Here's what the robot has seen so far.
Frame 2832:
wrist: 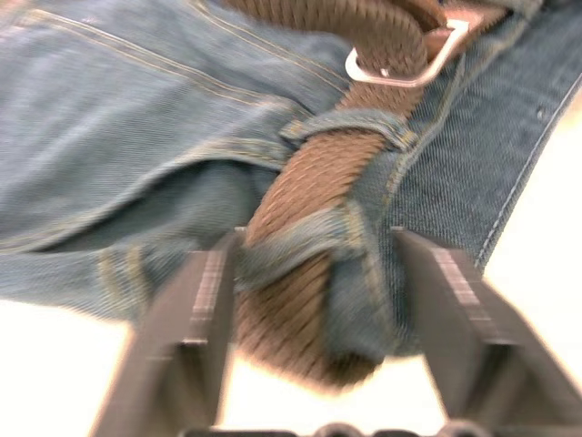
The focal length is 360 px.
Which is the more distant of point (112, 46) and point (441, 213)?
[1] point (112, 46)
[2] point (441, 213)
1

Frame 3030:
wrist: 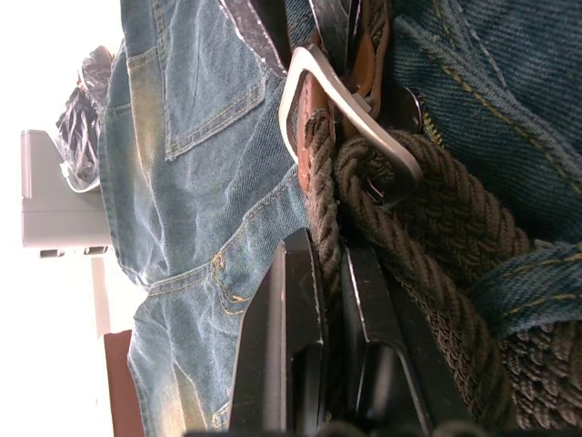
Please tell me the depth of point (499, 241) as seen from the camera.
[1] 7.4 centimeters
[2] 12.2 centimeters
1

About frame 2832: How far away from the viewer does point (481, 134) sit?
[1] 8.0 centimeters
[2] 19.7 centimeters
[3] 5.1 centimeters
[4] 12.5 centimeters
4

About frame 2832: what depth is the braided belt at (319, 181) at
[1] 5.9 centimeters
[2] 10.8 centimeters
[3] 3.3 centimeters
2

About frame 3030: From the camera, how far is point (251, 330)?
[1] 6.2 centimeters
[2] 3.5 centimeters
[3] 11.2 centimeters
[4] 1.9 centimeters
1

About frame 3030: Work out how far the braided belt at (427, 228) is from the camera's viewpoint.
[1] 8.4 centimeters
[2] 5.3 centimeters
1

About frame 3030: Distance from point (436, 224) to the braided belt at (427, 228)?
0.2 centimeters

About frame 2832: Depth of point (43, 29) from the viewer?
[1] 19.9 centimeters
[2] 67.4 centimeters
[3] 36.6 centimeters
1

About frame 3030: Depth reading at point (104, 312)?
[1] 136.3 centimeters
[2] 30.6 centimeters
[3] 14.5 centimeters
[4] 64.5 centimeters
4

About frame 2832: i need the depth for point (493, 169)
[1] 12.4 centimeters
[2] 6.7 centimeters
1

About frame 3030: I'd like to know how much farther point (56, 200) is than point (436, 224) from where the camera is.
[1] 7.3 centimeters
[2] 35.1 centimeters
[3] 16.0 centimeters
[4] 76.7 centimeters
2

